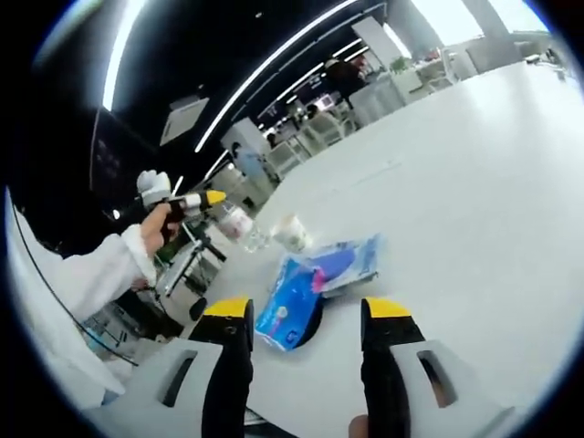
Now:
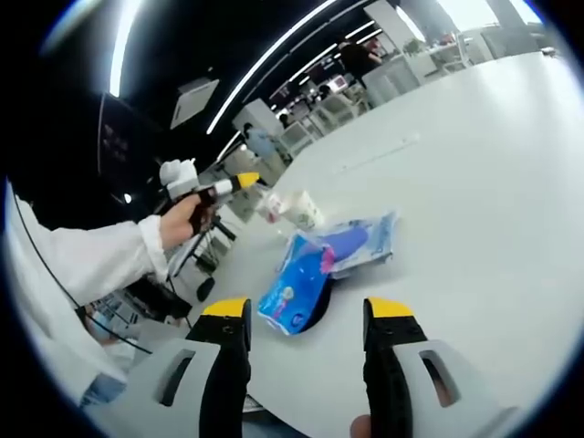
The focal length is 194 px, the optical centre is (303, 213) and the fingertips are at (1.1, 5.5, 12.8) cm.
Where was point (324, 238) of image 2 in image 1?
[314, 260]
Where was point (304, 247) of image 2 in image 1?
[295, 269]
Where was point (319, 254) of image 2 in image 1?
[310, 275]
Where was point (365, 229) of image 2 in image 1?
[353, 250]
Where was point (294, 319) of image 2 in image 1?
[289, 336]
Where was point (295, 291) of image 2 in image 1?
[288, 310]
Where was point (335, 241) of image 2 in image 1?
[324, 262]
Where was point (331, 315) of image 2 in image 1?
[324, 331]
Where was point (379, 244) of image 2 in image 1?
[365, 264]
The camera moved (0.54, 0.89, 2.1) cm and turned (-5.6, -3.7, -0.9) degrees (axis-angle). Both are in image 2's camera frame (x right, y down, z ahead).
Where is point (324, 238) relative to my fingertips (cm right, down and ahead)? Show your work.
In image 1: (314, 260)
Lens distortion: small
Without the rotation = (314, 260) rotated by (5.6, 3.7, 0.9) degrees = (326, 241)
Shift in y = 241 - 238 = 3 px, too small to triangulate
Estimated depth ≈ 35.0 cm
Right of the camera = (x - centre x) * depth / focal length = (324 - 303) * 35.0 / 194 = 3.8 cm
Down from the camera = (y - centre y) * depth / focal length = (238 - 213) * 35.0 / 194 = 4.5 cm
Offset = (right, down, depth) - fingertips = (3.8, 4.5, 35.0) - (1.1, 5.5, 12.8) = (2.7, -1.0, 22.2) cm
Between the fingers? no
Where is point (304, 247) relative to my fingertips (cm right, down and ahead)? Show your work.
In image 1: (295, 269)
Lens distortion: small
Without the rotation = (295, 269) rotated by (5.6, 3.7, 0.9) degrees = (307, 249)
Shift in x = 307 - 304 = 3 px, too small to triangulate
Estimated depth ≈ 27.8 cm
Right of the camera = (x - centre x) * depth / focal length = (304 - 303) * 27.8 / 194 = 0.1 cm
Down from the camera = (y - centre y) * depth / focal length = (247 - 213) * 27.8 / 194 = 4.9 cm
Offset = (right, down, depth) - fingertips = (0.1, 4.9, 27.8) - (1.1, 5.5, 12.8) = (-1.0, -0.6, 15.0) cm
Between the fingers? no
